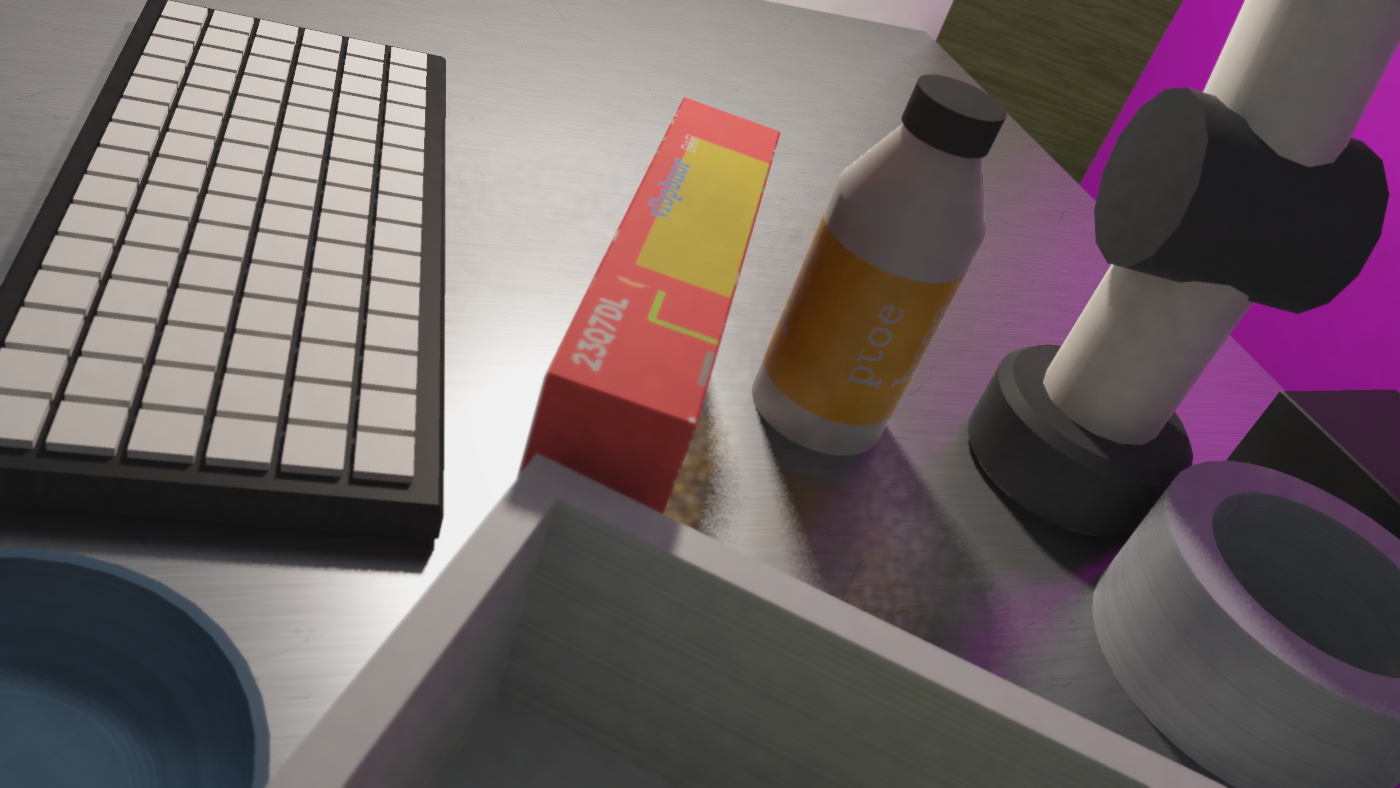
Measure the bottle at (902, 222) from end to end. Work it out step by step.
True size ≈ 13.5 cm
Opposite edges: (794, 441), (971, 86)
Size in the image = √((971 − 794)² + (441 − 86)²) = 397 px
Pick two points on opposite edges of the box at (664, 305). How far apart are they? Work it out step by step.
True size ≈ 3.5 cm
Opposite edges: (590, 284), (725, 323)
Size in the image = √((725 − 590)² + (323 − 284)²) = 141 px
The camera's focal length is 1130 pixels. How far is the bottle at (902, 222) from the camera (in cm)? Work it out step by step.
Distance = focal length × true size / size in the image = 1130 × 13.5 / 397 = 38.4 cm
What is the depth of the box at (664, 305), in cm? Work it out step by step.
Distance = focal length × true size / size in the image = 1130 × 3.5 / 141 = 28.0 cm
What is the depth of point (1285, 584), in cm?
40.4
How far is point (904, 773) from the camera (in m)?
0.252
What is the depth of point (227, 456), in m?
0.303
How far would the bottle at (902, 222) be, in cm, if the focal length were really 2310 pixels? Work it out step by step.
Distance = focal length × true size / size in the image = 2310 × 13.5 / 397 = 78.6 cm
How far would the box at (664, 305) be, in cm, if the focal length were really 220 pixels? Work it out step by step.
Distance = focal length × true size / size in the image = 220 × 3.5 / 141 = 5.5 cm
